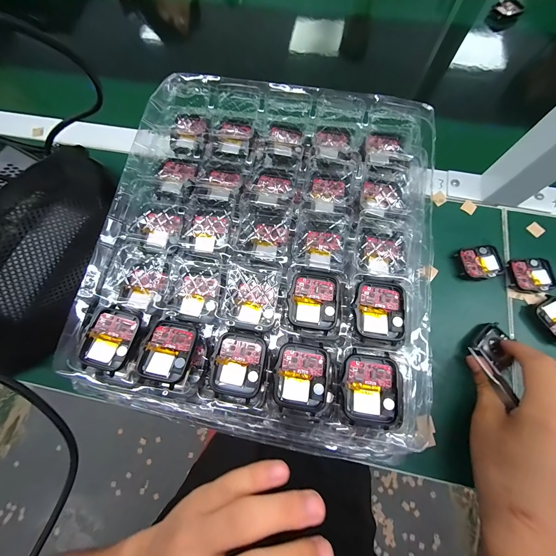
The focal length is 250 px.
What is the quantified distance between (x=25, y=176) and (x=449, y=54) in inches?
30.47

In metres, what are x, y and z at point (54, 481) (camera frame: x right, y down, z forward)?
(-0.757, 0.688, 0.849)

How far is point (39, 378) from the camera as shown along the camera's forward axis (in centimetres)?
26.9

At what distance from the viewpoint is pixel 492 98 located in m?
0.526

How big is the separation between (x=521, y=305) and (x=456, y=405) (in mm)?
135

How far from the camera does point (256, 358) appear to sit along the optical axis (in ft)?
0.615

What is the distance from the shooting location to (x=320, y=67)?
70.34 inches

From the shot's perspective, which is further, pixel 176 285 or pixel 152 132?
pixel 152 132

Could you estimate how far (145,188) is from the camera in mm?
231

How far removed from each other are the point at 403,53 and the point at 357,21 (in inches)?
14.42

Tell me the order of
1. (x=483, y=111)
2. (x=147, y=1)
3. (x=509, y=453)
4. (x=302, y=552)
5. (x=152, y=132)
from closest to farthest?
(x=302, y=552) < (x=509, y=453) < (x=152, y=132) < (x=483, y=111) < (x=147, y=1)

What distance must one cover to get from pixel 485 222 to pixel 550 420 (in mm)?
216

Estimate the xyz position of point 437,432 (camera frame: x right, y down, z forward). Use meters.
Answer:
(0.152, 0.148, 0.240)

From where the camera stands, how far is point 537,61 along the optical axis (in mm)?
458

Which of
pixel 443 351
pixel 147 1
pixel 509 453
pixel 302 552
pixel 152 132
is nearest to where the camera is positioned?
pixel 302 552

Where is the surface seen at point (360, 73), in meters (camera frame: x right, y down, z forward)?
(0.605, -1.495, 1.836)

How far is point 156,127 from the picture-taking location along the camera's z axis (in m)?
0.242

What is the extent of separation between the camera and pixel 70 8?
64.1cm

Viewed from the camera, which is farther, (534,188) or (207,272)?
(534,188)

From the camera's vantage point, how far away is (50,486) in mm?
843

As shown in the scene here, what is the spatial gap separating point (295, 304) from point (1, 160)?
0.314m

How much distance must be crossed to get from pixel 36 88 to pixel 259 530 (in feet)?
5.288

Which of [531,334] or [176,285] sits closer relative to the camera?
[176,285]
